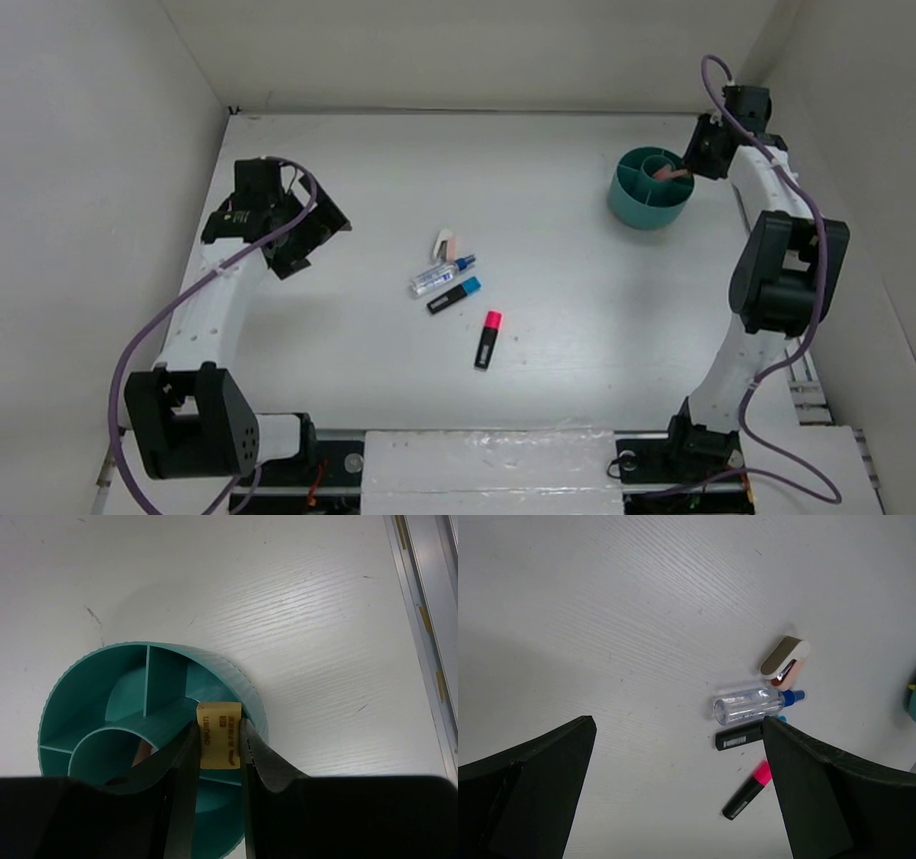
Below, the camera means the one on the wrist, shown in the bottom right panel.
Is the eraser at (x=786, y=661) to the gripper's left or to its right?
right
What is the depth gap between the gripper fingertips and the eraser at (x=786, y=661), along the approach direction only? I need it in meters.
0.150 meters
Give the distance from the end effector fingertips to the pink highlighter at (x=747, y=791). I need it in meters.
0.307 meters
